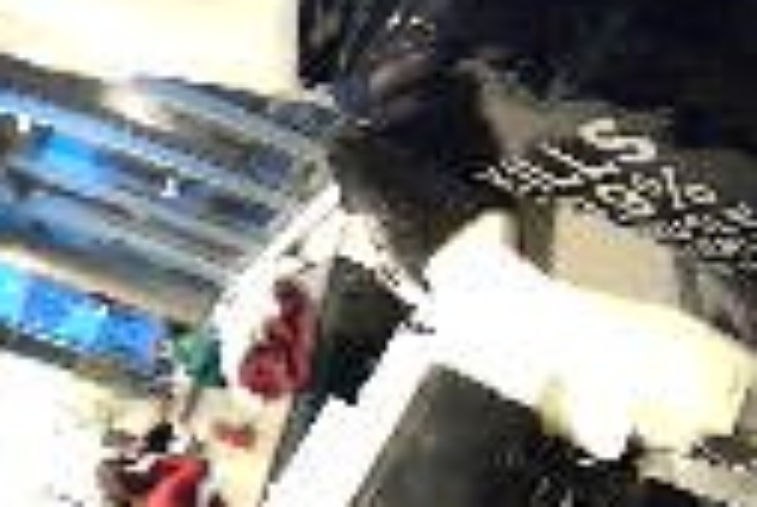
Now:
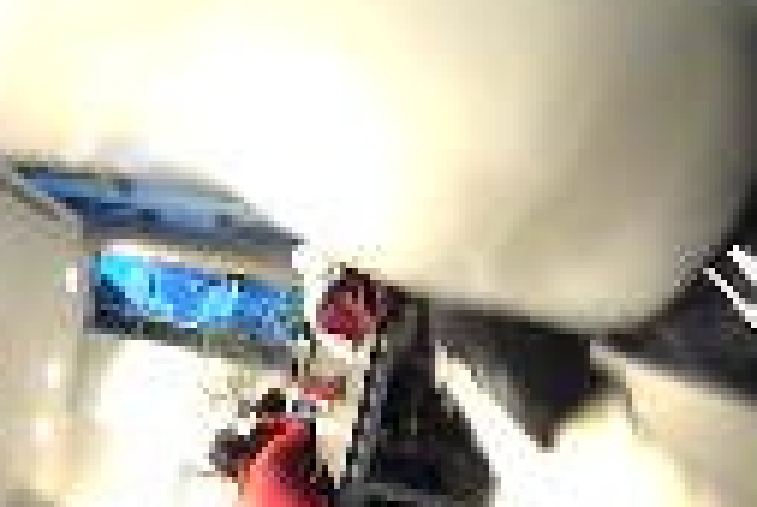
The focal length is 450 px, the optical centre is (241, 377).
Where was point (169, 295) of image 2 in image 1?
[41, 310]
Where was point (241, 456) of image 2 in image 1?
[139, 489]
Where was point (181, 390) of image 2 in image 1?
[46, 411]
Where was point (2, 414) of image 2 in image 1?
out of view
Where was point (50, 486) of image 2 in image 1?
out of view
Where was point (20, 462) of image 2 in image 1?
out of view
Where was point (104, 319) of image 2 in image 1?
out of view
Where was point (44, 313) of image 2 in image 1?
out of view
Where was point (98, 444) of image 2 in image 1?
out of view
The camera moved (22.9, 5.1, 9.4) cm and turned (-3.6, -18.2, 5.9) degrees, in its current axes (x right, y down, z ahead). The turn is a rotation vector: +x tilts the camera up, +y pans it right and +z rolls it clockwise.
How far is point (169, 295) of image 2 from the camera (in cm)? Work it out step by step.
In image 1: (41, 310)
Lens distortion: too large to triangulate
Depth ≈ 708.4 cm
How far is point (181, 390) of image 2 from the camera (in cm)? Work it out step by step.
In image 1: (46, 411)
Lens distortion: too large to triangulate
Depth ≈ 670.1 cm
